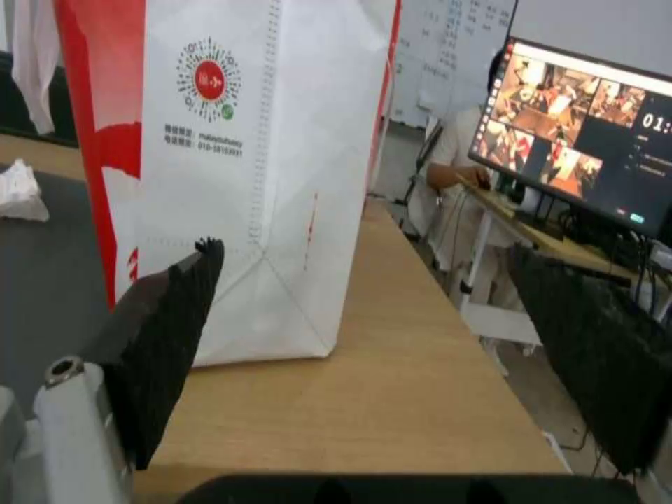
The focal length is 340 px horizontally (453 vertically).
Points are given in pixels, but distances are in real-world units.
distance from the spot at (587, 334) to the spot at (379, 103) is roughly 26.5 centimeters
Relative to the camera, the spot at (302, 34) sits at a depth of 28.1 centimeters.
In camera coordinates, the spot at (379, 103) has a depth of 32.1 centimeters.
